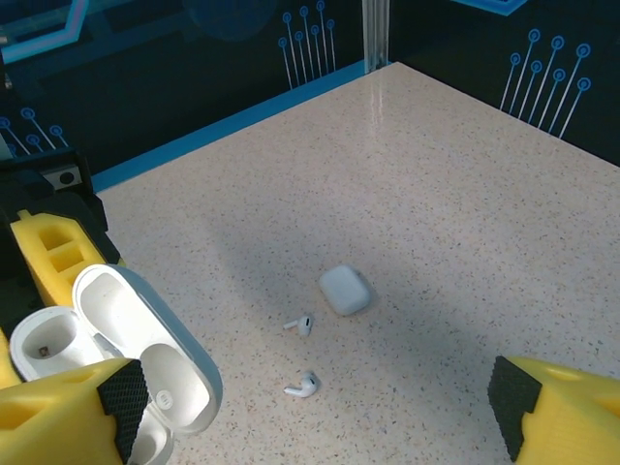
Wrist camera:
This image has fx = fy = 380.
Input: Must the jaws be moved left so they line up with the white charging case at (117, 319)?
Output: Yes
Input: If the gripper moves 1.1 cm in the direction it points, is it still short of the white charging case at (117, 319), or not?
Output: Yes
